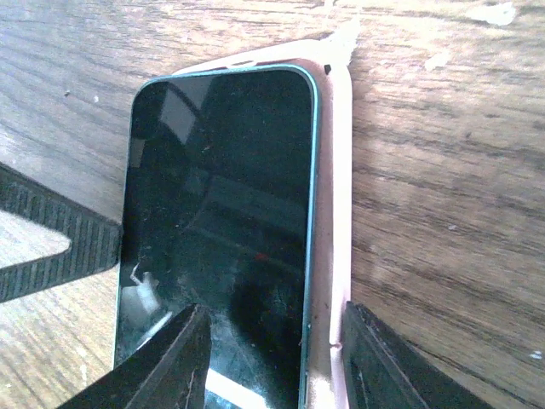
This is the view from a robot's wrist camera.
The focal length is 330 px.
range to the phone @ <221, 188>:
0.10 meters.
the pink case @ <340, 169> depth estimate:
0.10 meters.
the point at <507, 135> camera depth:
0.09 meters.
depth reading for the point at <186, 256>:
0.11 meters.
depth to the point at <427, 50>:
0.09 meters.
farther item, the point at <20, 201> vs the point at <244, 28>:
The point at <244, 28>.
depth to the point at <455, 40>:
0.09 meters.
